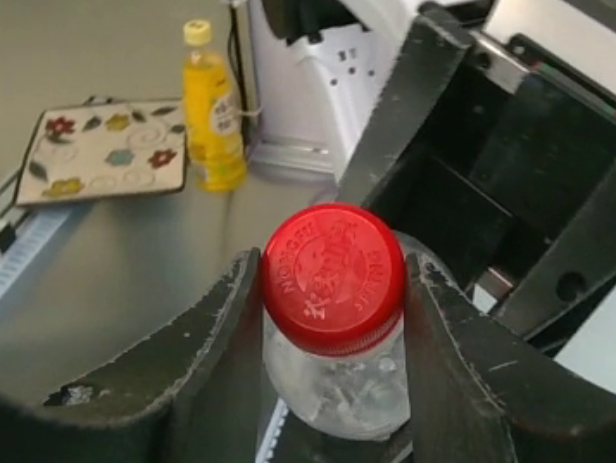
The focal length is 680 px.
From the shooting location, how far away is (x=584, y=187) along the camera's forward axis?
200 mm

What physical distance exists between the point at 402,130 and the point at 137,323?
572mm

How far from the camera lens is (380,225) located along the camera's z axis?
0.14 m

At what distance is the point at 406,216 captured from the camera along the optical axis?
9.89 inches

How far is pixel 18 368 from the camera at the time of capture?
0.70 meters

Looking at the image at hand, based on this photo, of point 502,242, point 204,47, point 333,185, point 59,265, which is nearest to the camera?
point 502,242

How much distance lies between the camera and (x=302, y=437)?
623 mm

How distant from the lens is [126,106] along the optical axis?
3.265 feet

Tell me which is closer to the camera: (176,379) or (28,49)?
(176,379)

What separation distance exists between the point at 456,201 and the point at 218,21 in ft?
2.27

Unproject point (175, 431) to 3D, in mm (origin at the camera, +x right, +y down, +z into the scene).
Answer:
(-13, 19, 68)

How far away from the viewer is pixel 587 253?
192 millimetres

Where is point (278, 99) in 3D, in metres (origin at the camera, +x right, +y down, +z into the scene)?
(-0.039, -0.177, 0.899)

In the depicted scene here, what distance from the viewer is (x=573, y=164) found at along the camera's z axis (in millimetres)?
200

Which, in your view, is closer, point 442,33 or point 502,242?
point 442,33

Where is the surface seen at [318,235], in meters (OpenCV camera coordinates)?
(0.002, 0.001, 0.136)

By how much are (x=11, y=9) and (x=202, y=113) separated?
0.67 m

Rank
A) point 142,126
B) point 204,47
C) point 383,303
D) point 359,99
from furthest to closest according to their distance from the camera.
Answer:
point 142,126 → point 204,47 → point 359,99 → point 383,303

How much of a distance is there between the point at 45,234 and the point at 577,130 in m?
0.75

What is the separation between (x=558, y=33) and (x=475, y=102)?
0.110 feet

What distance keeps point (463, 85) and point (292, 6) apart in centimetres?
33.4

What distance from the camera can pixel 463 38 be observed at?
0.21m
